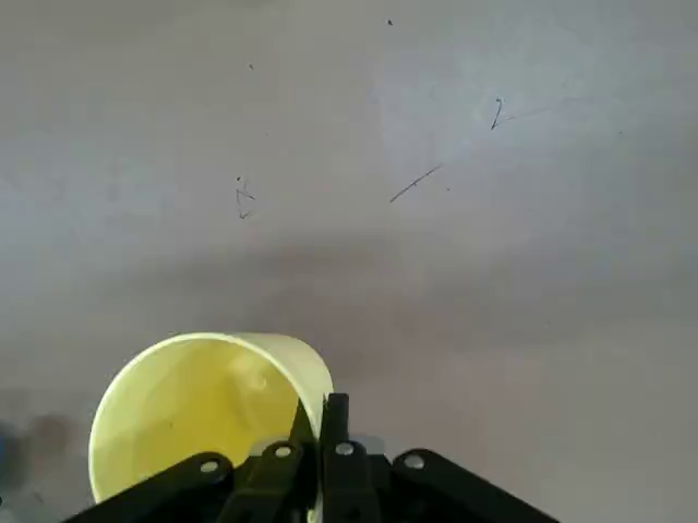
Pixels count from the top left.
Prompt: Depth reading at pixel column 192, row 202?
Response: 32.9 cm

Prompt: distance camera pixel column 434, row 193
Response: 30.9 cm

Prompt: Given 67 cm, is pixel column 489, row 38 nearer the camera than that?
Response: Yes

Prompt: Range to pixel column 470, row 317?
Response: 32.3 cm

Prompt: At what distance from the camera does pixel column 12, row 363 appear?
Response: 37.5 cm

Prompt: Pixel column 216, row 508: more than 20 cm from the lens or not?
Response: No

